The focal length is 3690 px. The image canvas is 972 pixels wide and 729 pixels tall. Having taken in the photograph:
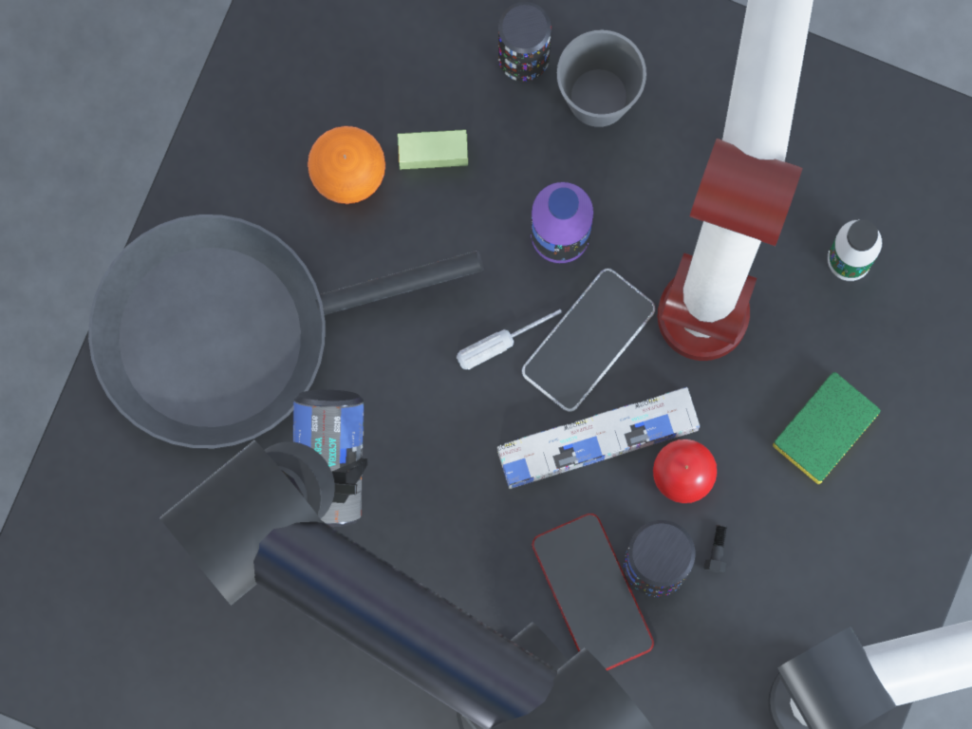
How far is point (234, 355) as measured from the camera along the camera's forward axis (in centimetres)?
377.3

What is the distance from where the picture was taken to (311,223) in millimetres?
3796

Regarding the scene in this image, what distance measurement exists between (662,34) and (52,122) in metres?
1.17

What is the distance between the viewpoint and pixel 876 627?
3.73 m

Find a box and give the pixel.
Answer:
(598, 438)

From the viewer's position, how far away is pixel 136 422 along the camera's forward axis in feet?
12.21

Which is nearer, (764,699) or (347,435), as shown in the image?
(347,435)

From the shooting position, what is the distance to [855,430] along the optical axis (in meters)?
3.74

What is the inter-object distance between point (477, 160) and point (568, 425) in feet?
0.97

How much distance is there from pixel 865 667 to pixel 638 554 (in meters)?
0.51

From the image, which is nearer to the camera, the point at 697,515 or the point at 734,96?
the point at 734,96

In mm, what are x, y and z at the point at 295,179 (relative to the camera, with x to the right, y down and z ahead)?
(-196, -190, 3803)

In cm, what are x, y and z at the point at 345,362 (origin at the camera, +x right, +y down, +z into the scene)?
(-14.3, -0.2, 377.5)

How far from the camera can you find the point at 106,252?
471.0 centimetres

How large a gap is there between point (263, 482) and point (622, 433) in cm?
62.8

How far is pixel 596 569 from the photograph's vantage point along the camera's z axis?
373.6cm

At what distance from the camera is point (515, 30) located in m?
3.69

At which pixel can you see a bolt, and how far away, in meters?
[717, 551], 3.731 meters
